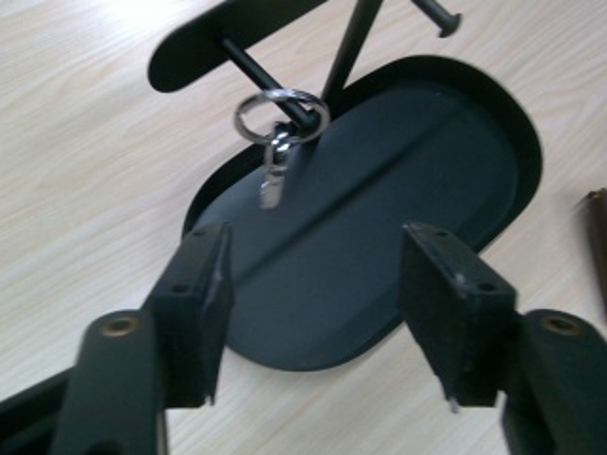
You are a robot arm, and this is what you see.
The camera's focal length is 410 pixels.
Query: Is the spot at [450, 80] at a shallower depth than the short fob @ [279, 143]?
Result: No.
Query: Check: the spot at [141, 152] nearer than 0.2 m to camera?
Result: No.
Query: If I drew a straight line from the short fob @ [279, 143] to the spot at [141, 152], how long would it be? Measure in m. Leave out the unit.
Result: 0.199
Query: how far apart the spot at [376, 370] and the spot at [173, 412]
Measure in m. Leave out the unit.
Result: 0.132
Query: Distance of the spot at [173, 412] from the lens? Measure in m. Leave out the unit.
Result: 0.246
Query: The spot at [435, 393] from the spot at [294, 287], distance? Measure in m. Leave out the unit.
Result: 0.116
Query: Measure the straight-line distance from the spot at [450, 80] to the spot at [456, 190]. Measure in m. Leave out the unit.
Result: 0.099
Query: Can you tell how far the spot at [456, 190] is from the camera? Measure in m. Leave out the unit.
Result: 0.331
